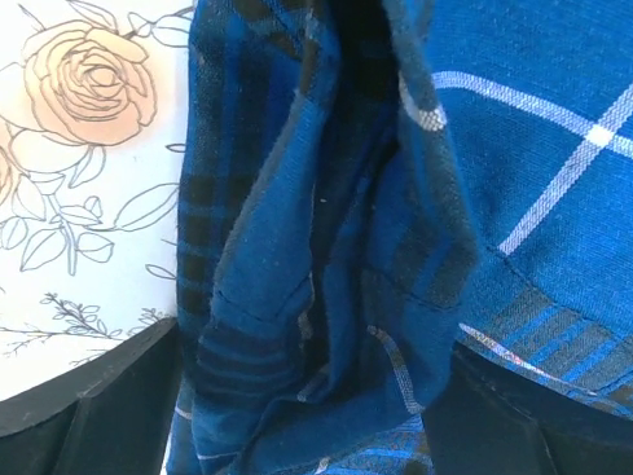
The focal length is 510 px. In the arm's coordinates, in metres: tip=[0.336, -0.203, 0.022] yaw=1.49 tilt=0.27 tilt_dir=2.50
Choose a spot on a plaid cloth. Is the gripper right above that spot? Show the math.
Plaid cloth: at (444, 150)
Spot straight below the gripper: (295, 332)
Error right in the picture ≈ 0.020 m
Error up in the picture ≈ 0.070 m
Picture right, in the arm's axes = (cos(yaw), sin(yaw)) = (cos(1.49), sin(1.49)) = (0.081, 0.997)
Picture up, in the arm's axes = (-sin(yaw), cos(yaw)) = (-0.997, 0.081)
Move = error right * picture right + error up * picture up = 0.020 * (0.081, 0.997) + 0.070 * (-0.997, 0.081) = (-0.068, 0.026) m
Goal = tip + move = (0.336, -0.203) + (-0.068, 0.026) = (0.268, -0.177) m
Distance to move = sqrt((-0.068)^2 + 0.026^2) = 0.073 m
Lined up (within 0.02 m)? 0.073 >= 0.02, so no
